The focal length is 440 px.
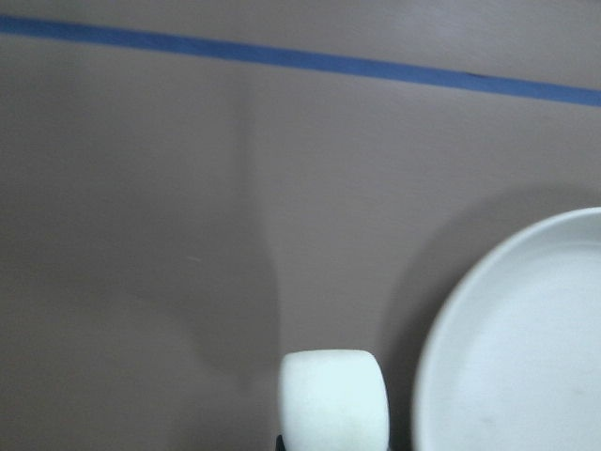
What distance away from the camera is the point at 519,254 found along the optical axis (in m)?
0.224

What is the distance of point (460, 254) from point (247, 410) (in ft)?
0.461

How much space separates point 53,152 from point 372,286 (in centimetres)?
17.8

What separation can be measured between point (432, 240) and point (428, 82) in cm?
8.9

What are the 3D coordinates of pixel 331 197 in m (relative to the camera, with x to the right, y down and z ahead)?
(0.016, -0.016, 0.236)

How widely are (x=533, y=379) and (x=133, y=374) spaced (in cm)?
20.9

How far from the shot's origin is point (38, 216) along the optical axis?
0.720 ft

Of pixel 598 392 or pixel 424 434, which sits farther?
pixel 598 392

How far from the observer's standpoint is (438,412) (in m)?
0.219

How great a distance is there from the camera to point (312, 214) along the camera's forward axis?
0.235 metres

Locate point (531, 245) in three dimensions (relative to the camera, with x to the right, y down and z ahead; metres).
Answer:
(0.117, 0.009, 0.223)

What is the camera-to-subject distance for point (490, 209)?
0.244 metres

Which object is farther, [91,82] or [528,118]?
[528,118]

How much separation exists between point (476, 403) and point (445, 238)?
8.7 centimetres

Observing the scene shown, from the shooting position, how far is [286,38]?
23.7 cm

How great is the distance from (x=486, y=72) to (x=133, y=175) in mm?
202

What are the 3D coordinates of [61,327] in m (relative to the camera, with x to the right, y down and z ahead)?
(-0.120, 0.050, 0.218)

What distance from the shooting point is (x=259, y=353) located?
8.86 inches

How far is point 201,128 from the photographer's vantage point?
0.753 feet

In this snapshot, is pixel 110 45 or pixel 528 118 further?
pixel 528 118

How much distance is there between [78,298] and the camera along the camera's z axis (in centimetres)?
22.0
